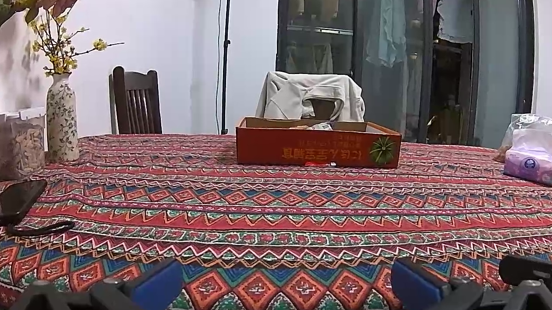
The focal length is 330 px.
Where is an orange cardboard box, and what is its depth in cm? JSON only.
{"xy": [264, 142], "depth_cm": 59.6}
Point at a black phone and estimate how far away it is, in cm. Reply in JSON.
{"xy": [11, 206], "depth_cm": 30.9}
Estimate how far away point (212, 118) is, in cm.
214.9
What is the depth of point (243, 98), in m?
2.127
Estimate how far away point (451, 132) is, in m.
2.530
